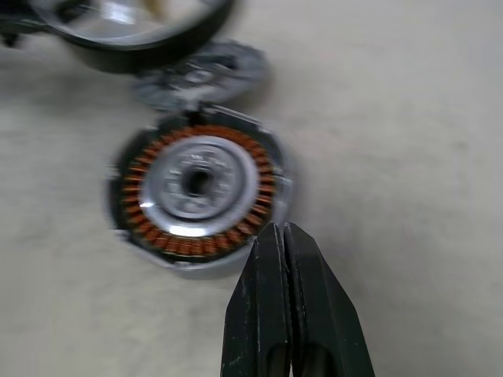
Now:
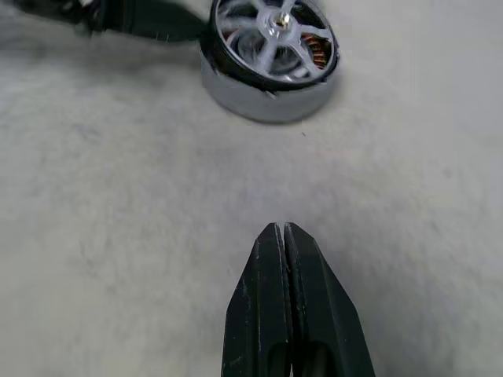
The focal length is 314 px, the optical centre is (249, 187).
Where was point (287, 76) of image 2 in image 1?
moved
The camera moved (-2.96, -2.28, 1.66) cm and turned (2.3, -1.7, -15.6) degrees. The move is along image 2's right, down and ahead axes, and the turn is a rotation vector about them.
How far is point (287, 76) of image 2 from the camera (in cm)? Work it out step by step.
In image 1: it moved, so can't triangulate
Depth by eye ≈ 17.9 cm
